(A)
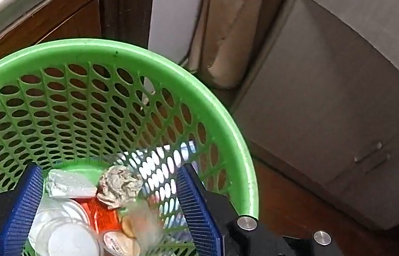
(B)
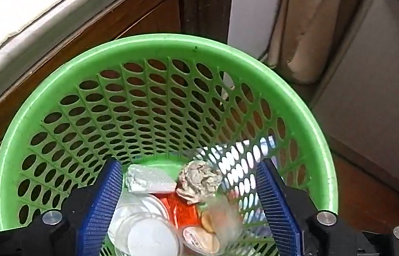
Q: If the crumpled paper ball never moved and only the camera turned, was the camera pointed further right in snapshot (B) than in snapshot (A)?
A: no
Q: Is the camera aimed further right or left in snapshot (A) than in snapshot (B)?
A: right
